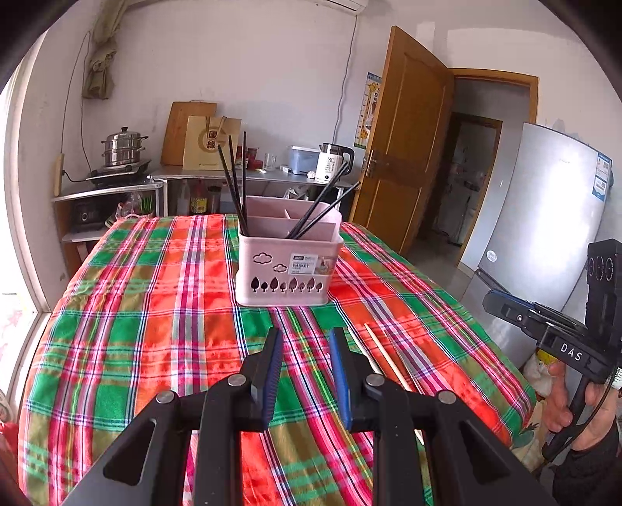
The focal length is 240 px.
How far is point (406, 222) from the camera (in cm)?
184.1
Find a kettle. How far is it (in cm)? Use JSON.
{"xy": [331, 157], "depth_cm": 124.7}
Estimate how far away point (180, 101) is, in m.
1.09
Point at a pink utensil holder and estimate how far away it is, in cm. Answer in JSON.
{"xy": [279, 271], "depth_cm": 33.6}
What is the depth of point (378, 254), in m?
0.60
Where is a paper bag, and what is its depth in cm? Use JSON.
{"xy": [204, 132], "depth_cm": 106.3}
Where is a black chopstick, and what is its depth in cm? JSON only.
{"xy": [238, 209], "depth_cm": 26.9}
